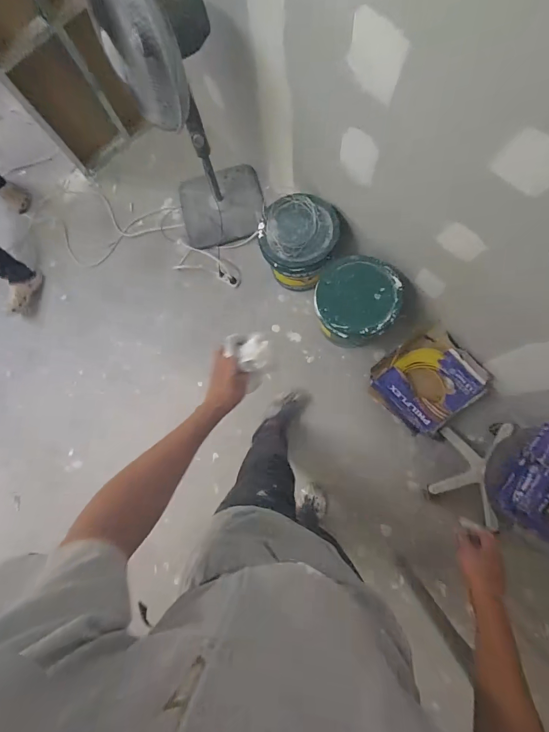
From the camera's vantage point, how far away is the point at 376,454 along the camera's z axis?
4.715ft

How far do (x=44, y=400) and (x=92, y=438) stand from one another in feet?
0.910

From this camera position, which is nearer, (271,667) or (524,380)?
(271,667)

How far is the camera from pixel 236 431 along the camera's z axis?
5.022ft

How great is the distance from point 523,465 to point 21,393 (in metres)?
1.908

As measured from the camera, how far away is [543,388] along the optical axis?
1.180 metres

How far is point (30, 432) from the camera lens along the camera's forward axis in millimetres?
1547

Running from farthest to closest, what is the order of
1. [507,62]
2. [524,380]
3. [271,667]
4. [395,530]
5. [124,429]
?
1. [124,429]
2. [395,530]
3. [524,380]
4. [507,62]
5. [271,667]

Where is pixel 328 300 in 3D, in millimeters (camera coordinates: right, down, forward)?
(185, -236, 1252)

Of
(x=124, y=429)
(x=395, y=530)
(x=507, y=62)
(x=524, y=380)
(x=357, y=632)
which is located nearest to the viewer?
(x=357, y=632)

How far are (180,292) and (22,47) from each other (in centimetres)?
99.5

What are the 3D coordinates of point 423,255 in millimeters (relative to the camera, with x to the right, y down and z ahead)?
(513, -387, 1245)

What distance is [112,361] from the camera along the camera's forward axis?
5.139ft

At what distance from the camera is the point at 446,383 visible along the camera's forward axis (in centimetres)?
128.5

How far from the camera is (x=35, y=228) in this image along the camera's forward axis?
160.6cm

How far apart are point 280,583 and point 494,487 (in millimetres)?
766

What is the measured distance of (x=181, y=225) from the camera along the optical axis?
1605 mm

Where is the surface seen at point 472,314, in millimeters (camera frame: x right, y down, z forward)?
(657, -175, 1216)

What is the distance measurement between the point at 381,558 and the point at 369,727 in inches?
48.04

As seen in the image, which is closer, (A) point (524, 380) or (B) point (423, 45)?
(B) point (423, 45)

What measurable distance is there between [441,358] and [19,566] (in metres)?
1.308

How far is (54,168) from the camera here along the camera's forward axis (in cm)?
165.4

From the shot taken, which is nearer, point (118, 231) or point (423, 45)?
point (423, 45)
